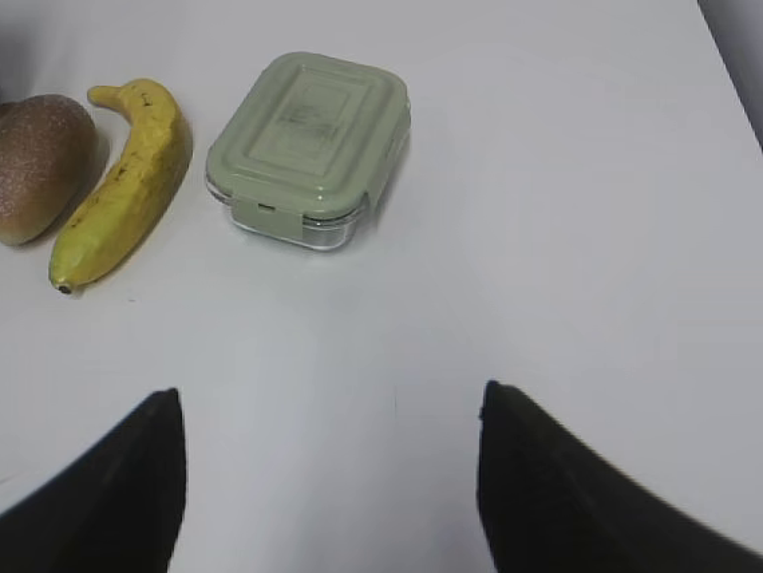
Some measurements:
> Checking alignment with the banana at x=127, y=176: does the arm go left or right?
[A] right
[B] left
B
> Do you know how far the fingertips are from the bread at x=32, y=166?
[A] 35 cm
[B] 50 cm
A
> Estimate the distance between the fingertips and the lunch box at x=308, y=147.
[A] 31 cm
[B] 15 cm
A
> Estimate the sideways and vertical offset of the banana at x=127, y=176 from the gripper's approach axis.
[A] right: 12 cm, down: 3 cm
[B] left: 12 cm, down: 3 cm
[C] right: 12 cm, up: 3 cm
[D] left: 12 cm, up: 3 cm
B
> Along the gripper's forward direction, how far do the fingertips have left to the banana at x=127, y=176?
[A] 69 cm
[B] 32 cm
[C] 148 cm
B
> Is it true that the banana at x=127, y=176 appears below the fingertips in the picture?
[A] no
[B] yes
A
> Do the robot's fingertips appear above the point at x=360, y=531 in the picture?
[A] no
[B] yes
B
